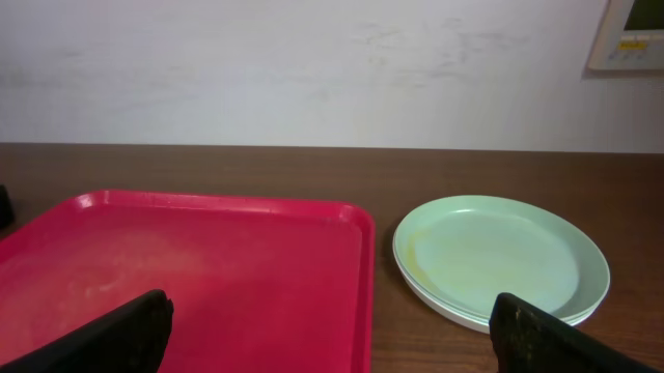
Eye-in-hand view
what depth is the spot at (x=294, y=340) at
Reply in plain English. In this image, the depth of the spot at (x=294, y=340) is roughly 27.5 centimetres.
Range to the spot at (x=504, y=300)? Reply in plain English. The spot at (x=504, y=300) sits 8.9 centimetres from the camera.
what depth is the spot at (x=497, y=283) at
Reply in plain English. The spot at (x=497, y=283) appears at a camera distance of 31.5 centimetres.
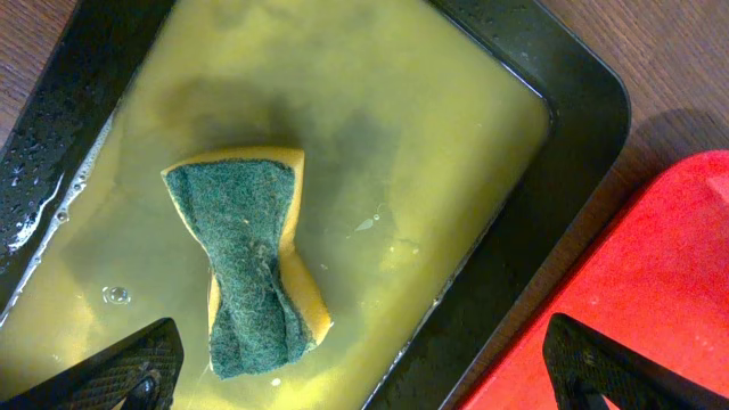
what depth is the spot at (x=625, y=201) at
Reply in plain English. In this image, the depth of the spot at (x=625, y=201) is roughly 20.9 centimetres.
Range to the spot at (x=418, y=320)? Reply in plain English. The spot at (x=418, y=320) sits 20.0 centimetres from the camera.
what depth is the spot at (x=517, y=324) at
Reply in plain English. The spot at (x=517, y=324) appears at a camera distance of 21.3 centimetres.
